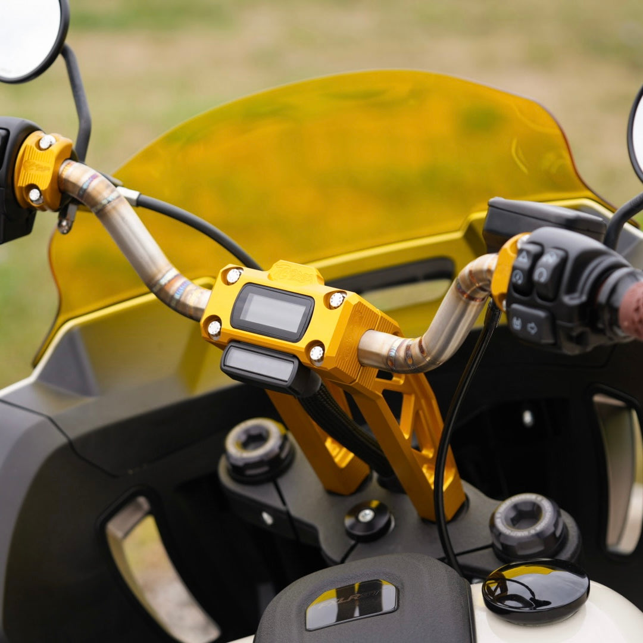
Planning a pinch grasp: is the gold handlebar clamp at column 342, row 380 narrower than the 20 cm finger gap?
Answer: yes
Can I get the width of the black cable at column 450, row 425 in centimetres? Just the number.
Answer: 0.6
Next: overall length of the black fuel cap at column 536, row 591. Answer in centimetres. Just the number.
Answer: 8.0
